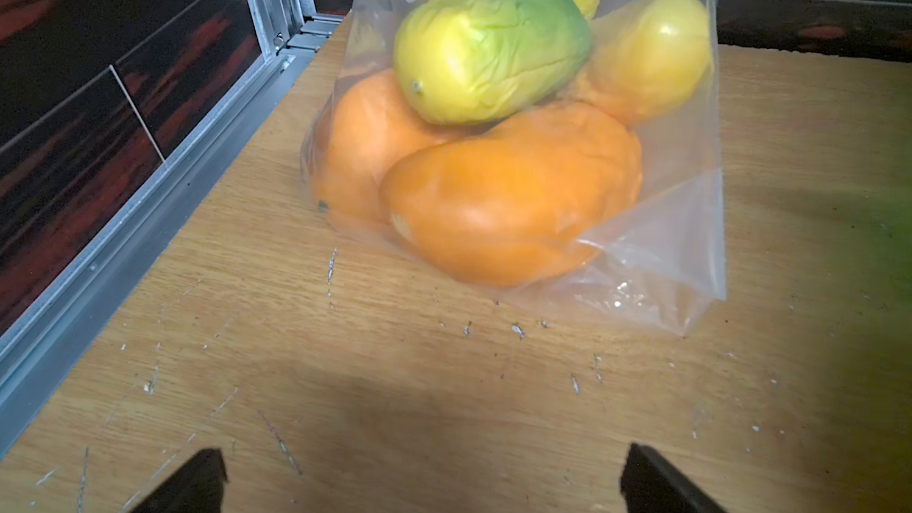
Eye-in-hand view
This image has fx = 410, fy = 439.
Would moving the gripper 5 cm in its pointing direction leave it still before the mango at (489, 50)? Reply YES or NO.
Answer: YES.
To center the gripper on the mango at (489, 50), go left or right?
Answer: right
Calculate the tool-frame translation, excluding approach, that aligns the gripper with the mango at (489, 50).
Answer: 2.7 cm to the right, 7.6 cm up.
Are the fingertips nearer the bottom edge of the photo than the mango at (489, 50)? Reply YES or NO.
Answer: YES.
